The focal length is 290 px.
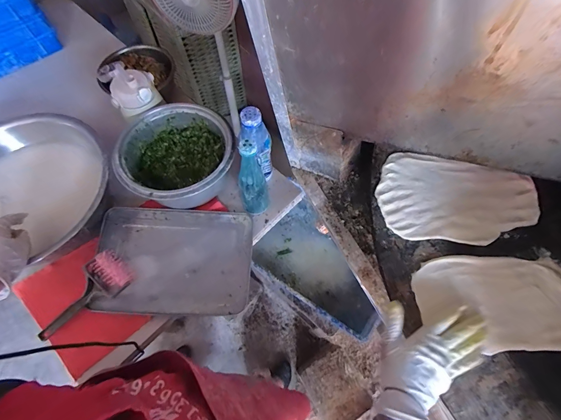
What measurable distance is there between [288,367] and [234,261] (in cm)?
80.6

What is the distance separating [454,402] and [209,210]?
574 mm

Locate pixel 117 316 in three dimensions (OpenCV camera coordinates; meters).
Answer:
(-0.336, 0.219, 0.606)

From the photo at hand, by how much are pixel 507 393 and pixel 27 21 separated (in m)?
1.395

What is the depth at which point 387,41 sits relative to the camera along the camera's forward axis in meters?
0.300

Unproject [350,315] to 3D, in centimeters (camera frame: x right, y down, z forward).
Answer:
(20.8, 31.7, 88.2)

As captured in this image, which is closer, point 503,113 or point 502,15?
point 502,15

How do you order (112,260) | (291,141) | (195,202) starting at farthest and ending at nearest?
(195,202)
(112,260)
(291,141)

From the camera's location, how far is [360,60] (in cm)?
33.5

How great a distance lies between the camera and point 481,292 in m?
0.455

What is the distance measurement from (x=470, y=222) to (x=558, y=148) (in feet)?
0.559

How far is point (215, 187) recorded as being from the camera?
0.703 metres

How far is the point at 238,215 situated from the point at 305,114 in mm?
319

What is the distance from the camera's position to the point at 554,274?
0.443m

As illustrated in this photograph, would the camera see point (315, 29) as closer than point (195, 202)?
Yes

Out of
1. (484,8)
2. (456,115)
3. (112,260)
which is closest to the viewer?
(484,8)

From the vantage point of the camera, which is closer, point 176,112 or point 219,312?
point 219,312

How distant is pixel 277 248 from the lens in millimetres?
956

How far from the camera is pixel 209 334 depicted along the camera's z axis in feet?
4.288

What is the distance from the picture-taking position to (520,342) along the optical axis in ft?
1.397

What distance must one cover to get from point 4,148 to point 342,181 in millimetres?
801

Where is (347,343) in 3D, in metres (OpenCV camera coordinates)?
(0.289, 0.582, 1.279)

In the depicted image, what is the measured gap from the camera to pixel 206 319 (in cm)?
132.2
